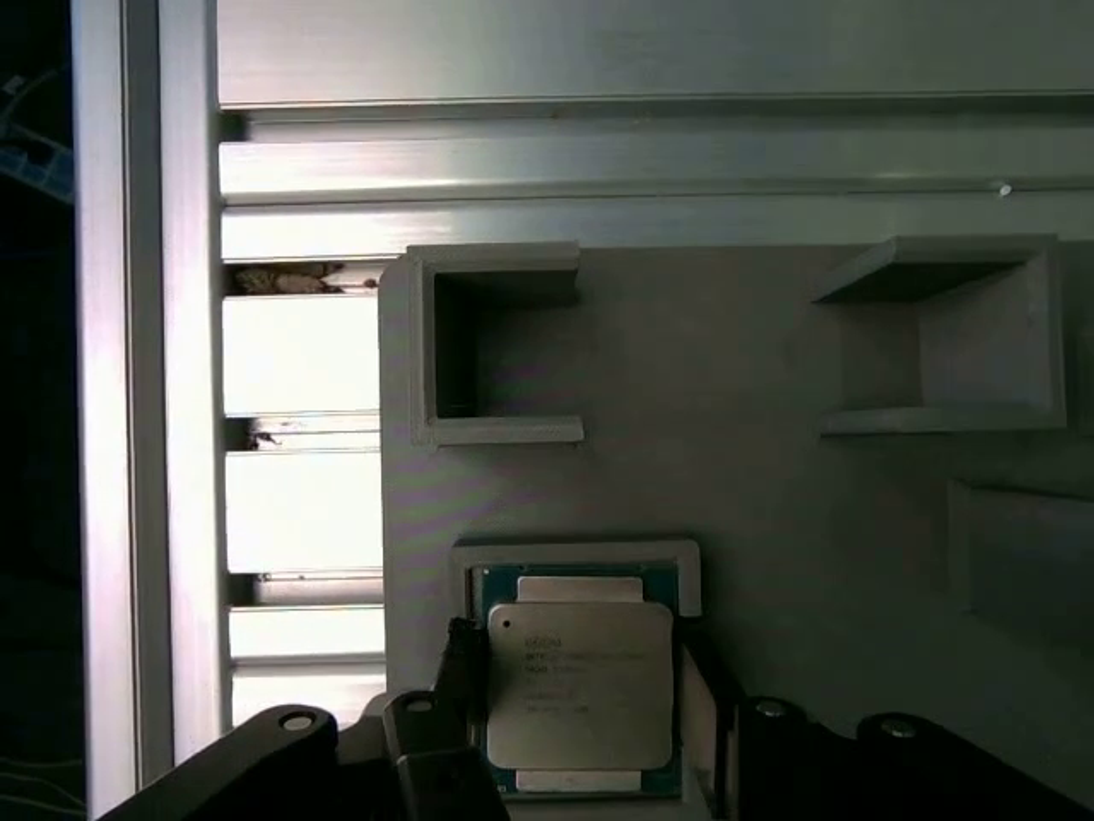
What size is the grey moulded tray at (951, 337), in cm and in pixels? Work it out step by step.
Physical span ≈ 4.7 cm
Edges: (841, 338), (1060, 330)
Span in the image = sqrt((1060 - 841)^2 + (338 - 330)^2) = 219 px
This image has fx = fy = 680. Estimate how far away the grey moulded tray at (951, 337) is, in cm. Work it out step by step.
Depth = focal length * physical span / span in the image = 680 * 4.7 / 219 = 14.6 cm
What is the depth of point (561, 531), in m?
0.17
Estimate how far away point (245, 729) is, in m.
0.10
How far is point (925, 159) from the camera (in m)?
0.17
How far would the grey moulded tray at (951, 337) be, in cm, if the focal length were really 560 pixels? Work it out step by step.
Depth = focal length * physical span / span in the image = 560 * 4.7 / 219 = 12.0 cm
